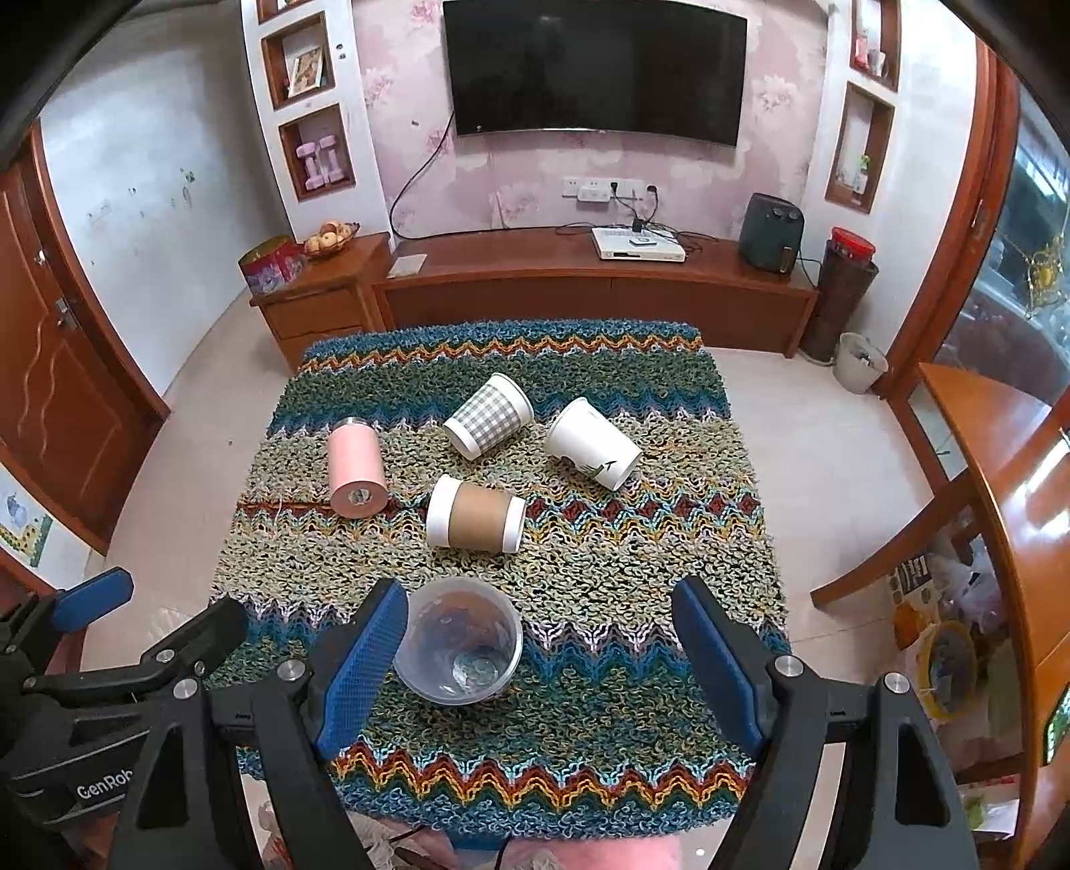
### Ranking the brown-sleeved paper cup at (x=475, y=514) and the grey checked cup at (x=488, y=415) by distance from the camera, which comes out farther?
Comparing the grey checked cup at (x=488, y=415) and the brown-sleeved paper cup at (x=475, y=514), the more distant object is the grey checked cup.

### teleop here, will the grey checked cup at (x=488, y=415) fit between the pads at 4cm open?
No

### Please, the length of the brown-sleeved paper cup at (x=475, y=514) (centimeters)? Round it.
Lengthwise, the brown-sleeved paper cup at (x=475, y=514) comes in at around 9cm.

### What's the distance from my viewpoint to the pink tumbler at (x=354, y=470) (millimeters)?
Measured from the camera, the pink tumbler at (x=354, y=470) is 396mm away.

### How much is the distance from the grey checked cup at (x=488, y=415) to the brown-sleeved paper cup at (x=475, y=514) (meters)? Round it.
The Euclidean distance from the grey checked cup at (x=488, y=415) to the brown-sleeved paper cup at (x=475, y=514) measures 0.12m.

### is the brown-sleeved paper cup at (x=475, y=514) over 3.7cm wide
Yes

